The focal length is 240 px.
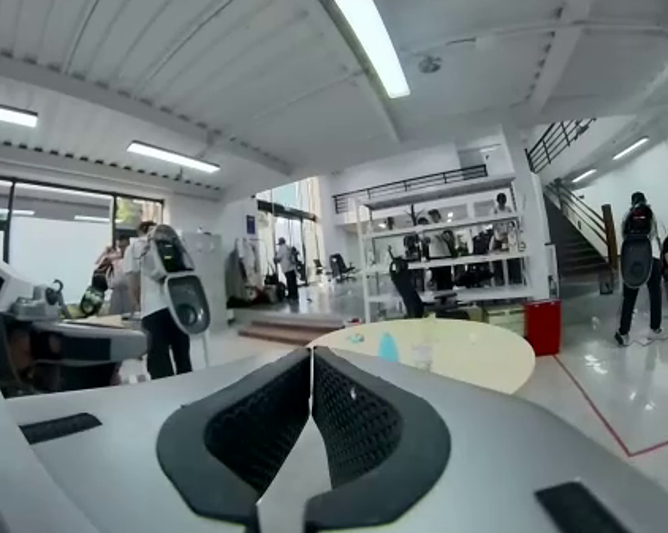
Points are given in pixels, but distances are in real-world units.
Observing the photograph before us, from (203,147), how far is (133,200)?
199.7 centimetres

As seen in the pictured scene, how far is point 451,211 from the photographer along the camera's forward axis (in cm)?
716.0

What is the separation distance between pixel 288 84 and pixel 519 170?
9.200ft

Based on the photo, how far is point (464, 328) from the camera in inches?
46.74

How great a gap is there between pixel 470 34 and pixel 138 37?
2.635 metres

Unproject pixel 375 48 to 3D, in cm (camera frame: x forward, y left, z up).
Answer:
(120.0, -31.6, 142.2)

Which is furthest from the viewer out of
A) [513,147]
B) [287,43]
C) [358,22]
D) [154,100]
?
[513,147]

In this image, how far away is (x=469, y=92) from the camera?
2.159 meters

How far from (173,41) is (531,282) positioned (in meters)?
4.144

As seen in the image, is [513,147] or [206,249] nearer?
[513,147]

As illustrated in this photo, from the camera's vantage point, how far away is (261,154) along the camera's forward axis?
3214 mm

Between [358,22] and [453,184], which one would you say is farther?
[453,184]

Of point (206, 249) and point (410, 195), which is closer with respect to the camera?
point (410, 195)

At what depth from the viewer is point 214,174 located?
149.23 inches

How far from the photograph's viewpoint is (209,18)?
96.7 centimetres

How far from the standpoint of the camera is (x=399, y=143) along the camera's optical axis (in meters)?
3.062

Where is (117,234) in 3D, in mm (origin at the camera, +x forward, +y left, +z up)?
(3044, 3562, 421)

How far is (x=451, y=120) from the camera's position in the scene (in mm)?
2707

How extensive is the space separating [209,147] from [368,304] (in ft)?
8.959

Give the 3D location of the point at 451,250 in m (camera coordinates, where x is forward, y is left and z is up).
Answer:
(3.263, -1.672, 0.194)

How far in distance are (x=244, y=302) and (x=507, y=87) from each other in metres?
5.690

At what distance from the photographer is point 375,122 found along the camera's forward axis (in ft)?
9.042

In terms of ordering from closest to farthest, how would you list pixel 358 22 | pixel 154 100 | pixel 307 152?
pixel 358 22, pixel 154 100, pixel 307 152
